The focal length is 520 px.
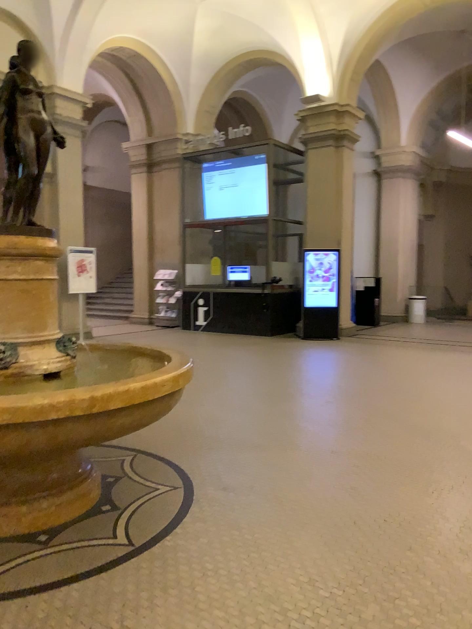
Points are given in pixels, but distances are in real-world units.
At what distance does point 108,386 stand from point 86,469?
91cm

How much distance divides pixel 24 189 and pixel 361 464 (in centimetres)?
271

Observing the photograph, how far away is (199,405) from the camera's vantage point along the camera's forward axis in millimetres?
4938

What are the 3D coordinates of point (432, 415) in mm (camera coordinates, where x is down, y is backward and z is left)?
(944, -4570, -1733)

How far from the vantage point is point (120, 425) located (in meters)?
2.44

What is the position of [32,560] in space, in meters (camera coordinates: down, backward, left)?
(1.14, -2.35, 0.91)

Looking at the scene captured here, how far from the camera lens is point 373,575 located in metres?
2.23

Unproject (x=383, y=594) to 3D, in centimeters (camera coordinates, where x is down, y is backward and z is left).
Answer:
(116, -210, -60)

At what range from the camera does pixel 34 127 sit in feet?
9.30

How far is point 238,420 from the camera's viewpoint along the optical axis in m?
4.50

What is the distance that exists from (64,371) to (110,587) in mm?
1092

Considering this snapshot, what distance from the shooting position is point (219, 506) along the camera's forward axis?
288cm

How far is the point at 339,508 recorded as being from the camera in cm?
284

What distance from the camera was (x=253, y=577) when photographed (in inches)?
87.1

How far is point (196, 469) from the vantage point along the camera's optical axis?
11.2 ft

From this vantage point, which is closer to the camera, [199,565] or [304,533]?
[199,565]

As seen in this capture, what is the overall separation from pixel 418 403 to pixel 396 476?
6.06 feet

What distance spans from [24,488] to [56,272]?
1.15 metres

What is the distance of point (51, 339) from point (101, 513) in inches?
38.6
